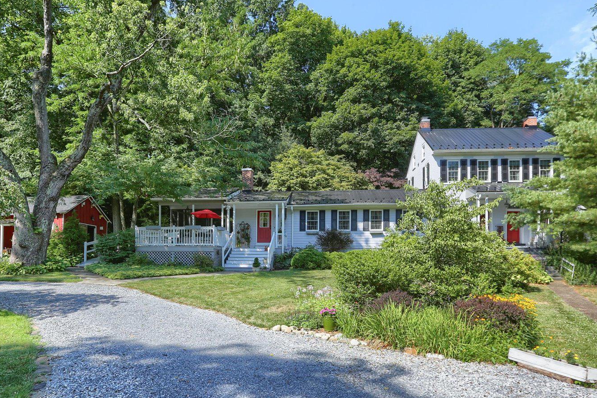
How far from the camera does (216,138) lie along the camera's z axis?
1999 centimetres

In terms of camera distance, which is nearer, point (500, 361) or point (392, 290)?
point (500, 361)

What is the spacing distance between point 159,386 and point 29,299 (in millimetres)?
7201

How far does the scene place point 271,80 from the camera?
32.0 meters

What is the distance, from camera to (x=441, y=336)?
6.38 metres

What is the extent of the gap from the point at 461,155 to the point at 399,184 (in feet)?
27.1

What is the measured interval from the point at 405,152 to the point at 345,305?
25.7 metres

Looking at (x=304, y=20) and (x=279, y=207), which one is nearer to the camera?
(x=279, y=207)

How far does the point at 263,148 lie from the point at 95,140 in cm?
1342

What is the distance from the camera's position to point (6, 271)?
13.7 metres

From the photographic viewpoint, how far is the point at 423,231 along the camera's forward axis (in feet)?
27.6

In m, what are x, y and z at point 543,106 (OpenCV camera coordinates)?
(10.09, -3.85, 16.32)

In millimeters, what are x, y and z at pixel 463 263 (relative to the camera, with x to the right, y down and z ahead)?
(3484, 1361, 8304)

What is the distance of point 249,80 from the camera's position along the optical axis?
3388 cm

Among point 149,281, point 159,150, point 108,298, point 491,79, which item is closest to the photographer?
point 108,298

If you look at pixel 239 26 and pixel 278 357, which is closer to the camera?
pixel 278 357

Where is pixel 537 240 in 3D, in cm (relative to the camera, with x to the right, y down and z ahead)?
(1144, 196, 1910)

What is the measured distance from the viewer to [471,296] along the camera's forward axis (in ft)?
24.4

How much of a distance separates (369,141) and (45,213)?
908 inches

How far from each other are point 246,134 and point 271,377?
76.3 feet

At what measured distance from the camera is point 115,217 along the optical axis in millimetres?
22505

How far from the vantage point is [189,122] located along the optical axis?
679 inches

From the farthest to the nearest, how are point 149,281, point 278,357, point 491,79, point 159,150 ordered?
point 491,79, point 159,150, point 149,281, point 278,357
